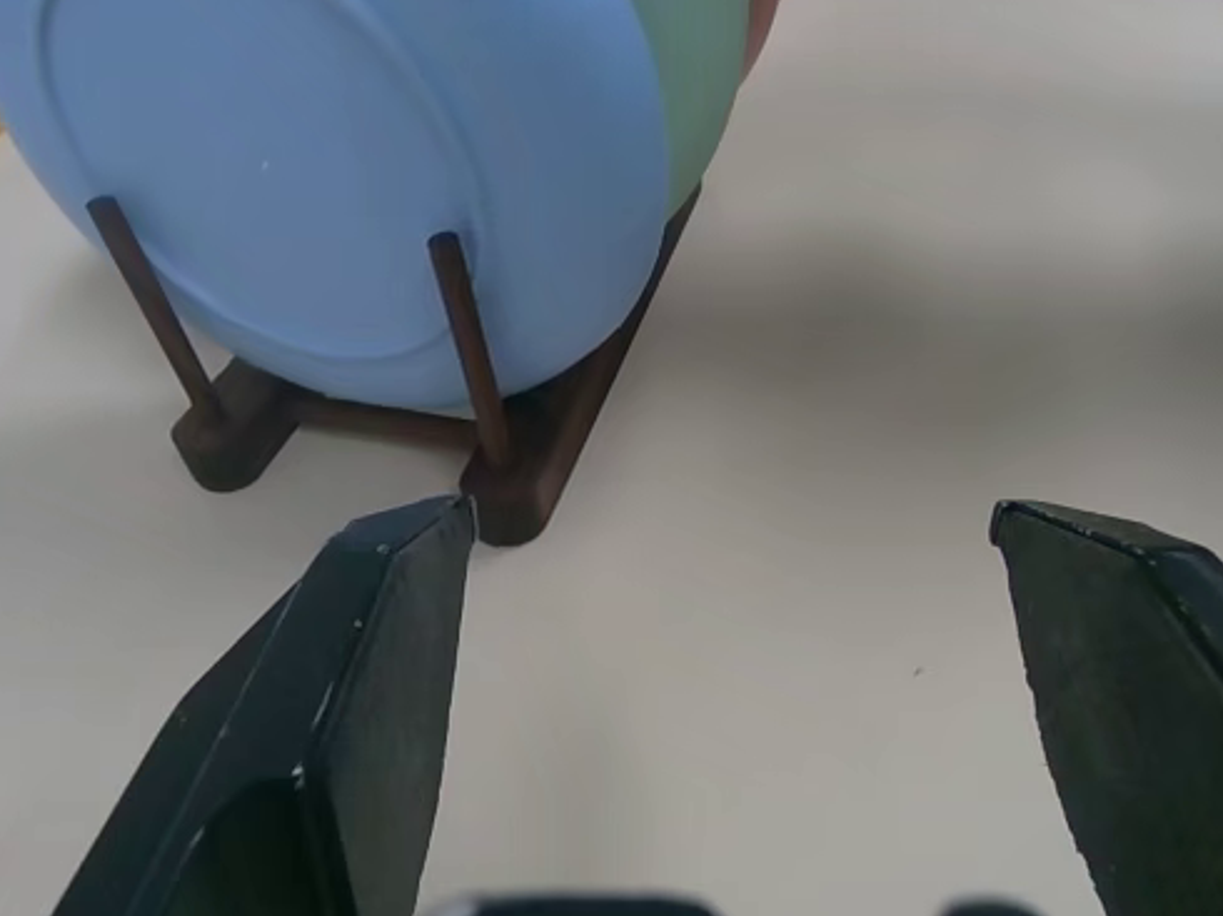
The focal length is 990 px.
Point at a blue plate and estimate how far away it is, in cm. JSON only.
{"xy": [333, 91], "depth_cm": 20.0}
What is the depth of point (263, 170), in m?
0.221
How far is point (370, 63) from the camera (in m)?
0.193
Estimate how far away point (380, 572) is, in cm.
7.4
